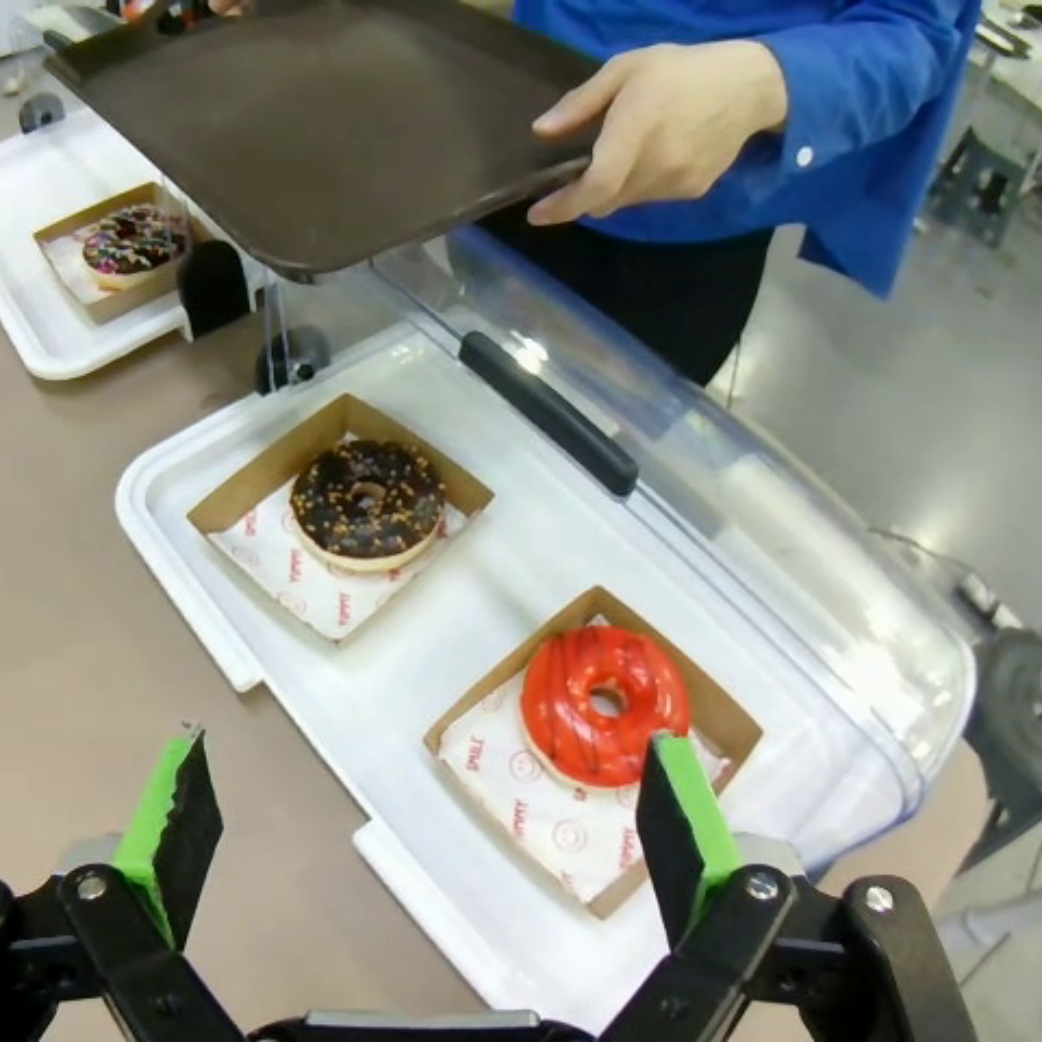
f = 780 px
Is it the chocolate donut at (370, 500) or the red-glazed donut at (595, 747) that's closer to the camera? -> the red-glazed donut
